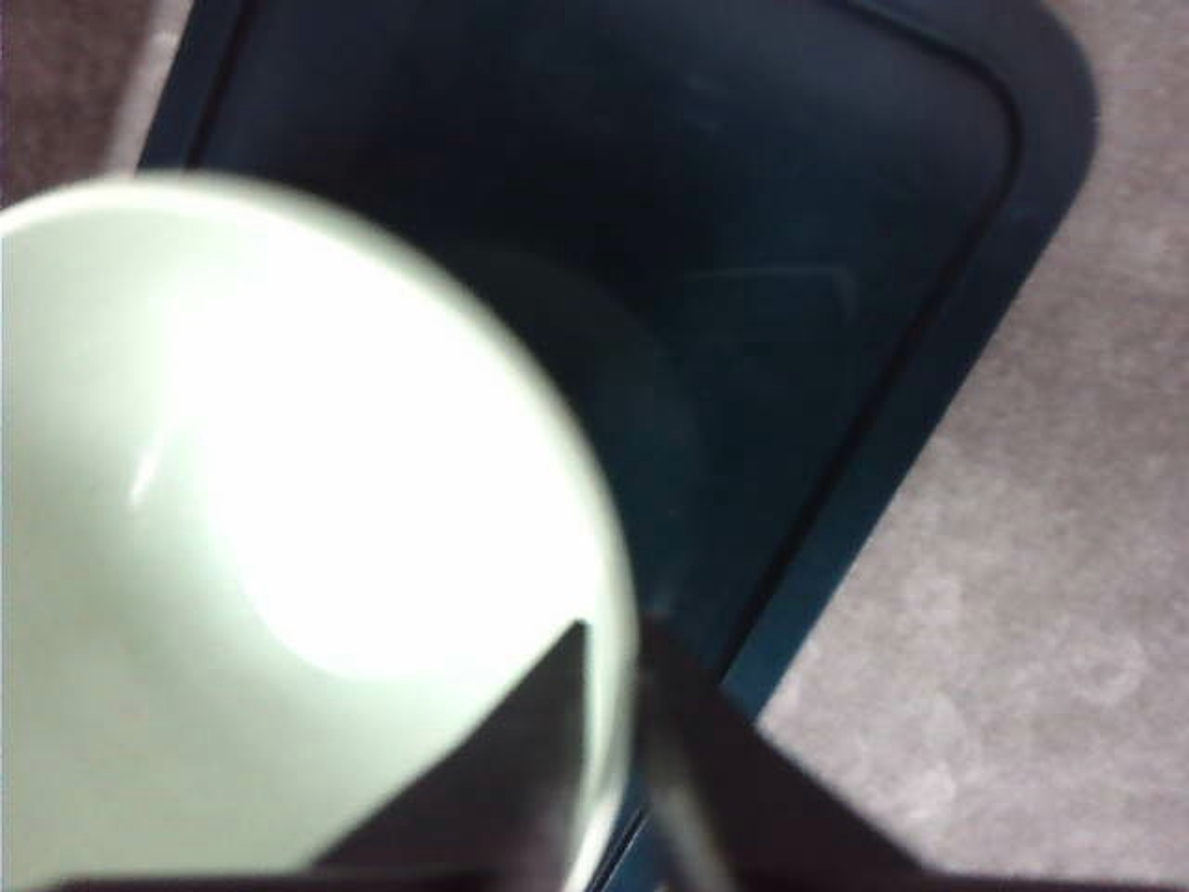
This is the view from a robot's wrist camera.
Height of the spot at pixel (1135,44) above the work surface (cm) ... 0.0
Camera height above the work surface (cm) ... 16.2
